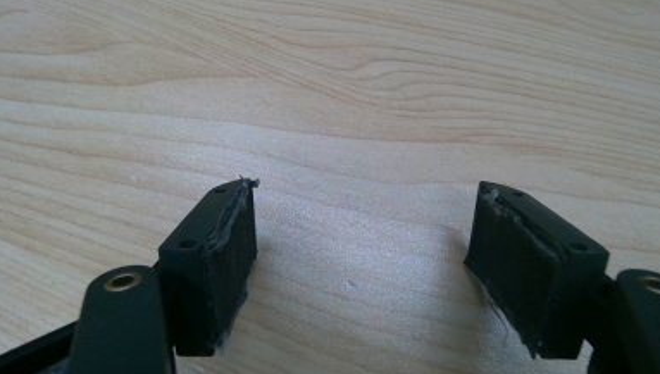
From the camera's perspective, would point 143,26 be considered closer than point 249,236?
No

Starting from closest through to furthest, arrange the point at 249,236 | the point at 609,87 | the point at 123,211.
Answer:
the point at 249,236 < the point at 123,211 < the point at 609,87

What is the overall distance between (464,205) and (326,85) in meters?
0.065

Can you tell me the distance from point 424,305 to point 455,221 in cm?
2.7

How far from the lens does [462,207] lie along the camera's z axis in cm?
11.3

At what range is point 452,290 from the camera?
0.332ft

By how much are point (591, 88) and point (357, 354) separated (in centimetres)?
12.8

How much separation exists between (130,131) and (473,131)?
0.117m

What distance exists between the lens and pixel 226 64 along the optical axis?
0.144m

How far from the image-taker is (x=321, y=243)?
108mm

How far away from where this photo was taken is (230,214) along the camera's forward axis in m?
0.078

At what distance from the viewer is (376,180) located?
11.8 centimetres

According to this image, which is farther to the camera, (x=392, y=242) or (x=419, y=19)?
(x=419, y=19)

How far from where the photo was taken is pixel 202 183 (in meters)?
0.118

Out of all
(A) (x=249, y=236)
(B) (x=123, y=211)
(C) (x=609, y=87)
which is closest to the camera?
(A) (x=249, y=236)

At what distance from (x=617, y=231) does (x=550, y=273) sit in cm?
6.5

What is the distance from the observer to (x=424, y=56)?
146 millimetres

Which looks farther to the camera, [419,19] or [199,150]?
[419,19]

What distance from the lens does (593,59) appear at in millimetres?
145

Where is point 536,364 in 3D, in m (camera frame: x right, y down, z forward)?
(0.052, 0.045, 0.092)

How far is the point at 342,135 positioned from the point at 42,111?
0.106m

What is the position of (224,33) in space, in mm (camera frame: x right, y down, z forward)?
(-42, -62, 153)

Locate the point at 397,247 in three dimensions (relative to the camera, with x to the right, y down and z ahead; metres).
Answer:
(0.019, 0.017, 0.107)
